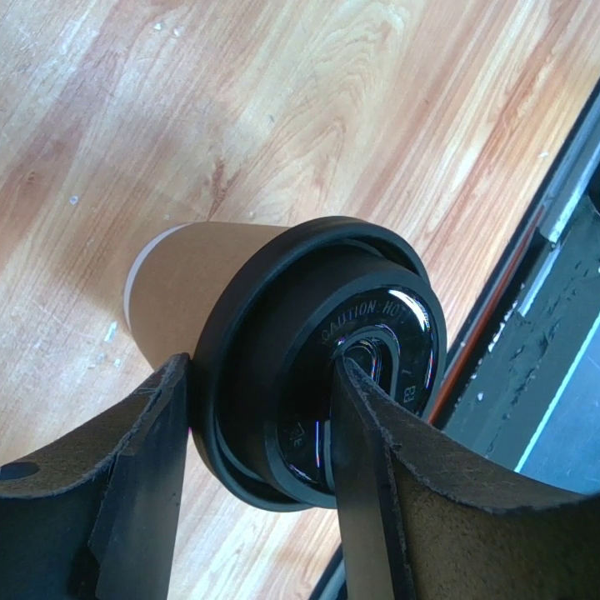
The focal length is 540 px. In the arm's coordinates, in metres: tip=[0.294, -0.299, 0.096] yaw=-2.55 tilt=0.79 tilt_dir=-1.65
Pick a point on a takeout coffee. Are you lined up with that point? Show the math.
Takeout coffee: pixel (192, 281)
Going straight down, the gripper lands at: (259, 373)
Gap right in the image ≈ -0.009 m
Gap up in the image ≈ 0.022 m
Image right, in the arm's axes = (cos(yaw), sin(yaw)) = (cos(-2.55), sin(-2.55)) = (-0.830, -0.558)
Image up, in the arm's axes = (-sin(yaw), cos(yaw)) = (0.558, -0.830)
Move = gap right × image right + gap up × image up = -0.009 × (-0.830, -0.558) + 0.022 × (0.558, -0.830) = (0.020, -0.013) m
New position = tip + move = (0.294, -0.299) + (0.020, -0.013) = (0.314, -0.312) m
Distance to move = √(0.020² + (-0.013)²) = 0.024 m
Lined up (within 0.02 m)? 0.024 ≥ 0.02, so no
